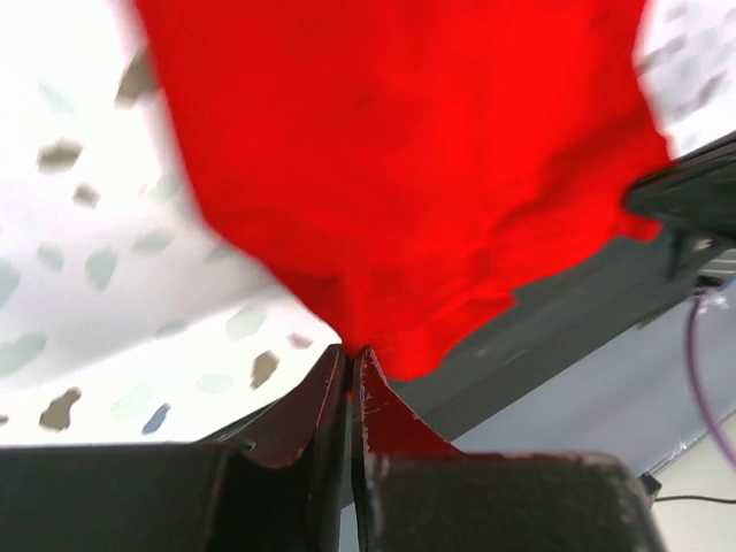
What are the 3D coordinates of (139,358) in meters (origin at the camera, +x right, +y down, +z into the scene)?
(-0.086, 0.029, 0.162)

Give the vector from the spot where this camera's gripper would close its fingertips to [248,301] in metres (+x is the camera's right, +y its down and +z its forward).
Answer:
(-0.041, -0.016, 0.025)

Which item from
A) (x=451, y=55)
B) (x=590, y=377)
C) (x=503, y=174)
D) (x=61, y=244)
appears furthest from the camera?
(x=590, y=377)

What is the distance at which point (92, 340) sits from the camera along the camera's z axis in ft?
0.492

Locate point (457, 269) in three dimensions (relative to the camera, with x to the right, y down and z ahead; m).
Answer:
(0.038, -0.005, 0.209)

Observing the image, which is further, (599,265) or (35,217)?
(599,265)

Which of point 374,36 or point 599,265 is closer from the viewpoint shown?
point 374,36

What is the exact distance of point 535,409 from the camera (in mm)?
342

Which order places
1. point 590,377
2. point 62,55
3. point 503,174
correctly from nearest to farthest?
point 62,55 < point 503,174 < point 590,377

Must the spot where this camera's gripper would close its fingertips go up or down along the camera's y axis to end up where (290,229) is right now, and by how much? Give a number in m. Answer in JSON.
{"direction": "up", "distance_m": 0.042}

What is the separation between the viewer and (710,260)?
1.193 ft

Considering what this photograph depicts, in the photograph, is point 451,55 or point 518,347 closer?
point 451,55

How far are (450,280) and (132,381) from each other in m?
0.138

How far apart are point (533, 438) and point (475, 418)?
0.099m

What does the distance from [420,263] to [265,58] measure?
103 millimetres

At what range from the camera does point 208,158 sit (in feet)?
0.446

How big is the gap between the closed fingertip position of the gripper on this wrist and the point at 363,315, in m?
0.048

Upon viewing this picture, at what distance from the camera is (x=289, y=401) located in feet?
0.308

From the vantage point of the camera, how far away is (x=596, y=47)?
18.8 centimetres

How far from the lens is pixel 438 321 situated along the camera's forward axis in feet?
0.730

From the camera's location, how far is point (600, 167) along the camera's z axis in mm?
206

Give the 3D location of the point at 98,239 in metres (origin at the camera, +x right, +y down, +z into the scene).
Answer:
(-0.084, -0.012, 0.135)

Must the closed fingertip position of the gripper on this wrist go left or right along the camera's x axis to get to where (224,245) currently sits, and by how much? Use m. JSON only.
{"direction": "left", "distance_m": 0.045}

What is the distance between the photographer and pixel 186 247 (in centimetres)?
15.0

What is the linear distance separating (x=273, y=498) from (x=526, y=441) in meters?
0.360

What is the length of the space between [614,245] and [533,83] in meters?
0.145

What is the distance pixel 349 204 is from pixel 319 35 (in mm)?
57
